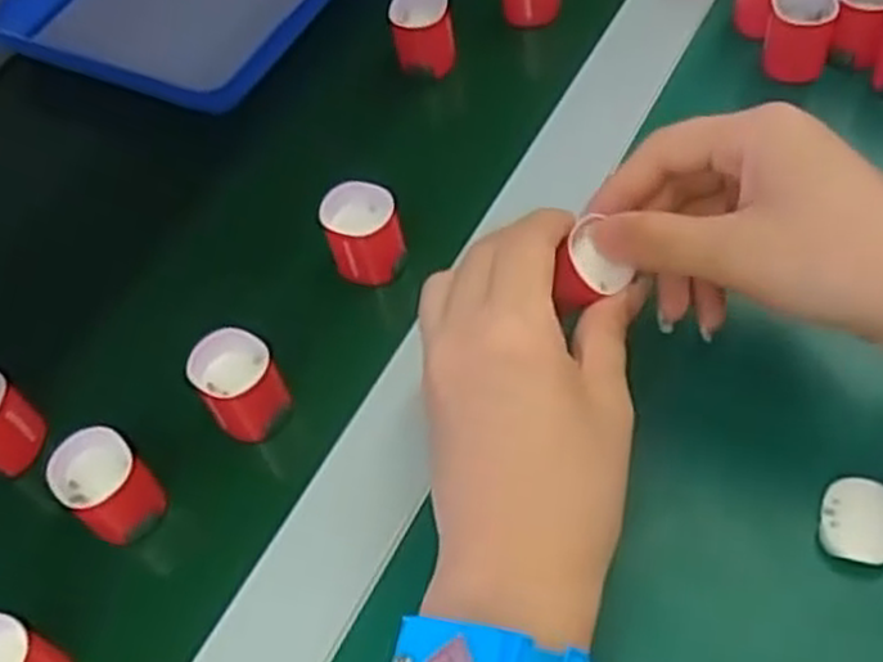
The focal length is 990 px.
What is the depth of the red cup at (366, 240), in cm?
41.7
